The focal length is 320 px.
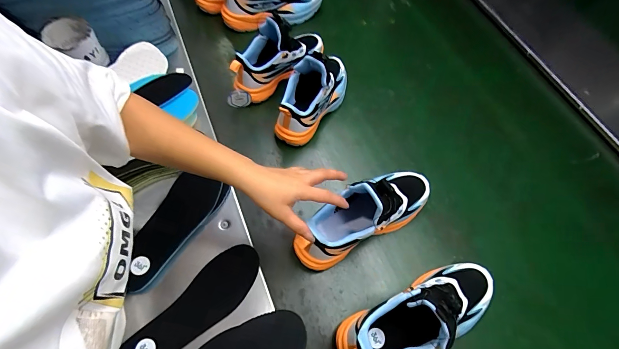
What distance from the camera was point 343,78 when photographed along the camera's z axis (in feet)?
2.259

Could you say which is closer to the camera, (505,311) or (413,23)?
(505,311)

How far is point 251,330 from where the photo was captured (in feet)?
1.264

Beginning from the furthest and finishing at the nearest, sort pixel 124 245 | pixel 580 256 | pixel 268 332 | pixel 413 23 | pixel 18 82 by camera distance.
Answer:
pixel 413 23
pixel 580 256
pixel 268 332
pixel 124 245
pixel 18 82

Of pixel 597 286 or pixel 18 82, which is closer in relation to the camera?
pixel 18 82

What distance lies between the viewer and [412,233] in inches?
23.04

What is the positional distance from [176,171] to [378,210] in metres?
0.352

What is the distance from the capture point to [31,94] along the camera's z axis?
22.2 centimetres

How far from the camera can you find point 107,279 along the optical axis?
26.1cm

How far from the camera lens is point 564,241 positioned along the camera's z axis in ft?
1.911

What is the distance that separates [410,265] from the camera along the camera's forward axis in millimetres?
553

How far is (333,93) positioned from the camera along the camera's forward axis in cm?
67.1

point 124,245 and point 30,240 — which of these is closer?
point 30,240

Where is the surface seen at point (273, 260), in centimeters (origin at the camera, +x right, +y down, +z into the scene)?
(-6.1, 14.5, 54.4)

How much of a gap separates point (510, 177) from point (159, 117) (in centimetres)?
63.0

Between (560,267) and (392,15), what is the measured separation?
2.226 feet

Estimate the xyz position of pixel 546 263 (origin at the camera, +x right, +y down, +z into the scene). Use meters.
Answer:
(0.410, 0.154, 0.561)

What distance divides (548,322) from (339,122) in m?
0.505

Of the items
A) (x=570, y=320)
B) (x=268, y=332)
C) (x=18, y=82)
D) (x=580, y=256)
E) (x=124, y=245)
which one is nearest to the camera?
(x=18, y=82)

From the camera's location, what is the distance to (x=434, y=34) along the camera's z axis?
0.829 meters

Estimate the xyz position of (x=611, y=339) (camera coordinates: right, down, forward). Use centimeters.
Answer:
(47.0, 25.6, 50.5)

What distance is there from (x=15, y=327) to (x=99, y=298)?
2.93 inches

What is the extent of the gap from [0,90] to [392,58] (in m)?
0.731
